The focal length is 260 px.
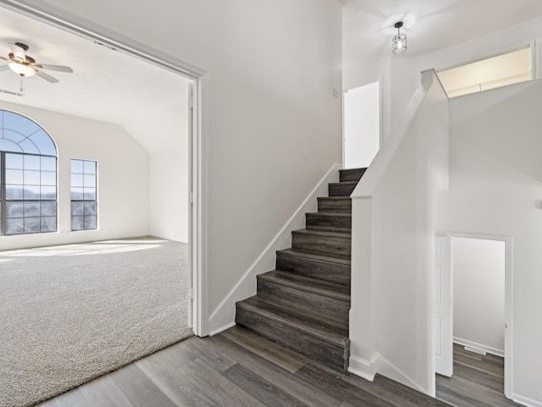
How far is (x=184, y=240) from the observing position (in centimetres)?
662

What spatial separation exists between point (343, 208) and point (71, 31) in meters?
2.70

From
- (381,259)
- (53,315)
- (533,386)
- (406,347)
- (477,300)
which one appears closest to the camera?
(381,259)

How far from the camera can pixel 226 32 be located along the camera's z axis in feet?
7.39

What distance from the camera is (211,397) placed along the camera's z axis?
1464 millimetres

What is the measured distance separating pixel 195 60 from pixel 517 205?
396 centimetres

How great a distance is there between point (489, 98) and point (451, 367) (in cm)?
398

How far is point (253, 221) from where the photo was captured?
8.24 feet

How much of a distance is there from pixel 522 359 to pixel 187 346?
4.27 metres

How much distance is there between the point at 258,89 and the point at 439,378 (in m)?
4.87

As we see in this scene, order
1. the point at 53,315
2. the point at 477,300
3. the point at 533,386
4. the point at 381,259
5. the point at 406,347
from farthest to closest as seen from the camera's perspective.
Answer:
the point at 477,300 → the point at 533,386 → the point at 53,315 → the point at 406,347 → the point at 381,259

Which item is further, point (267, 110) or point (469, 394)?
point (469, 394)

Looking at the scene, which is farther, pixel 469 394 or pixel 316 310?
pixel 469 394

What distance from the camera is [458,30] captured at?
3956 millimetres

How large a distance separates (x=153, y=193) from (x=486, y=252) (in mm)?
7912

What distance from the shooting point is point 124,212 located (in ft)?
23.7

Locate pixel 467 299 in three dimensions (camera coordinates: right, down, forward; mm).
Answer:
(3695, 1812, 4743)

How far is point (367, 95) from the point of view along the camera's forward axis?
514 centimetres

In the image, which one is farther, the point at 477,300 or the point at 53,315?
the point at 477,300

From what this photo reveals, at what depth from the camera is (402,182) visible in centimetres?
206

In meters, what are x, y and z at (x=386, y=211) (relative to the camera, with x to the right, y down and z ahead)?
(0.82, 0.05, 1.81)

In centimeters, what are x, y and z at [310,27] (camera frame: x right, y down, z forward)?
(50, -222, 328)

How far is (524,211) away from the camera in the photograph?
3081 mm
